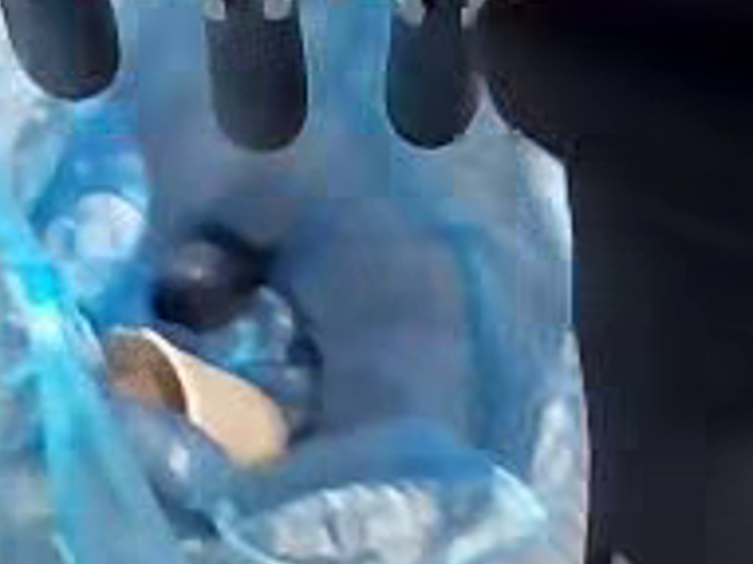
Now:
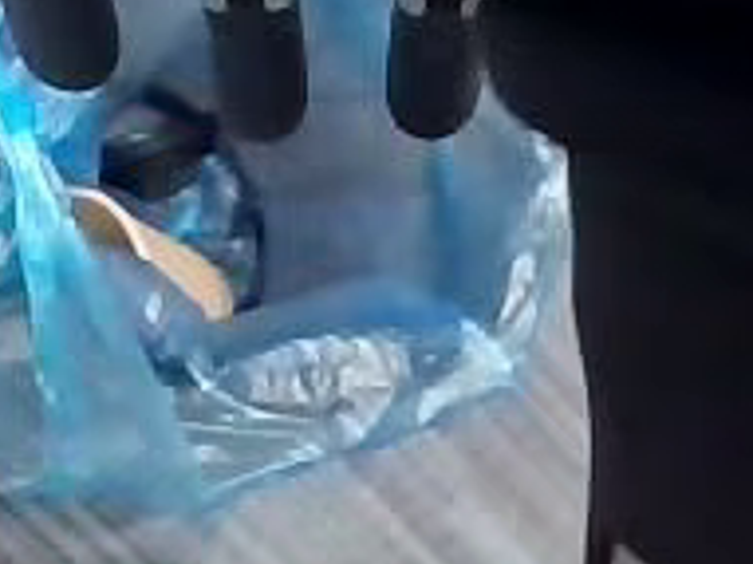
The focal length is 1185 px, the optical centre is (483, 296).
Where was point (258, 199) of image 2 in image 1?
[312, 327]
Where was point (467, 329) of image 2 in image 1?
[498, 475]
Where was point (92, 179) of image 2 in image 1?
[140, 319]
